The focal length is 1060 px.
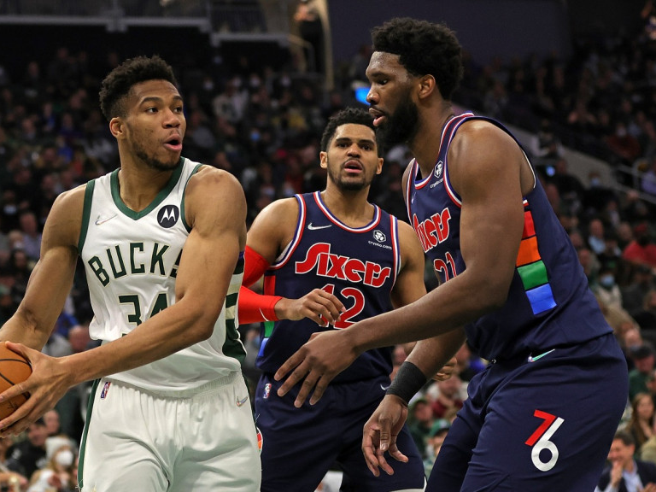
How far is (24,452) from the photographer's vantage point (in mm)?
9491

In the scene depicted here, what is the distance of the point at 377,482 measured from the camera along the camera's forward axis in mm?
5127

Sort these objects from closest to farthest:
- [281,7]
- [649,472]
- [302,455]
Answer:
[302,455] → [649,472] → [281,7]

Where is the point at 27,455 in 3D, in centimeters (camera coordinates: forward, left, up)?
(942, 269, -188)

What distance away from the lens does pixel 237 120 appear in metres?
20.4

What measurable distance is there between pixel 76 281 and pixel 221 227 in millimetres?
9964

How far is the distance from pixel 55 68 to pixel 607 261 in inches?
430

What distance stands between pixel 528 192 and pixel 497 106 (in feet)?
67.6

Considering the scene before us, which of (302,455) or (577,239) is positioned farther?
(577,239)

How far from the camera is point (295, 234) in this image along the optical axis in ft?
18.3

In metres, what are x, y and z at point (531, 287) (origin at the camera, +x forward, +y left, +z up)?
(3.72, -0.71, -0.14)

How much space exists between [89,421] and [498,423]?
1634mm

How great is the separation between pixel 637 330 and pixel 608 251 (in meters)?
3.89

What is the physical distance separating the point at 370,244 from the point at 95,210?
175 cm

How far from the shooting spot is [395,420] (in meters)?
4.19

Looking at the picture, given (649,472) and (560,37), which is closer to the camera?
(649,472)

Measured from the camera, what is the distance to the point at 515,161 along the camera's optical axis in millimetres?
3654

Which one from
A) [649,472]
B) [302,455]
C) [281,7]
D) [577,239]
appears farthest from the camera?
[281,7]

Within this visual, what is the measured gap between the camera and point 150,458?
158 inches

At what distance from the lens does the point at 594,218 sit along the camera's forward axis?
63.4ft

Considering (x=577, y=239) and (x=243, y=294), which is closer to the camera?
(x=243, y=294)

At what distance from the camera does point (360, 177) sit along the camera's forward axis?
568 cm

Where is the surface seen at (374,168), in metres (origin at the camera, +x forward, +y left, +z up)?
(5.81, -0.25, 0.42)
